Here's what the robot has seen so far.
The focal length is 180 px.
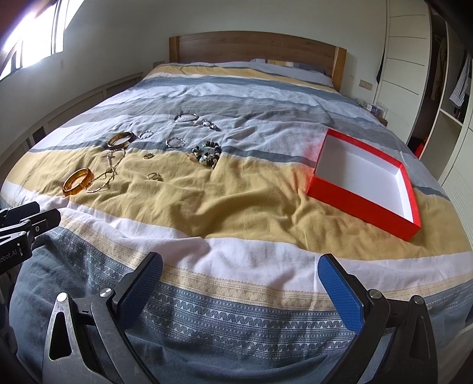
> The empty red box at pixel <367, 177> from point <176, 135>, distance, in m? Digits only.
0.414
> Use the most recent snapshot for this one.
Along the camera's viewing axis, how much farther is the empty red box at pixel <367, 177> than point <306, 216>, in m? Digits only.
0.071
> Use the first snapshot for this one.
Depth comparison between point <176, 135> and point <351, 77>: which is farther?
point <351, 77>
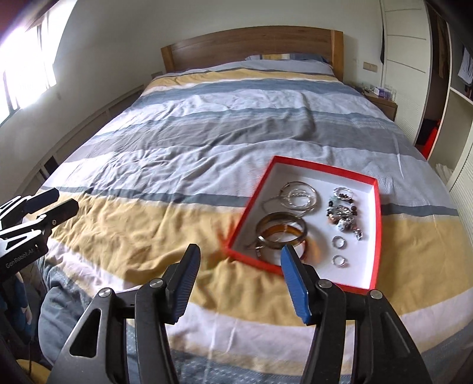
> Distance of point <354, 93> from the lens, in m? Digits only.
0.720
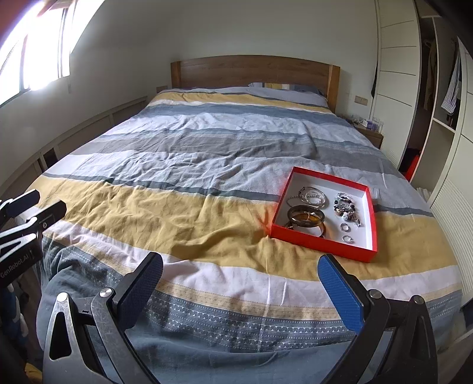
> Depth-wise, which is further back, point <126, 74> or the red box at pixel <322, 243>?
point <126, 74>
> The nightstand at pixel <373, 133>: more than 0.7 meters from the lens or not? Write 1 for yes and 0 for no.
1
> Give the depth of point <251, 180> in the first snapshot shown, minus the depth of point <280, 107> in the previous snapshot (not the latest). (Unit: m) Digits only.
-0.321
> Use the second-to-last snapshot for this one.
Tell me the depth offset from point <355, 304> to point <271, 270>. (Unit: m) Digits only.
0.160
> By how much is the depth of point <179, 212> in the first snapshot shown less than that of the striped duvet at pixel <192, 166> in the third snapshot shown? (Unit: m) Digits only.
0.307
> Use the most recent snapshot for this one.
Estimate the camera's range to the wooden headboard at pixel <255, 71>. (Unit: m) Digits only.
1.524
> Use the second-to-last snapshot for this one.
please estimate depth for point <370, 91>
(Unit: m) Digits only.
1.176
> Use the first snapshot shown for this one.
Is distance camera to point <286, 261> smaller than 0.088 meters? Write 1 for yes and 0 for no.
0
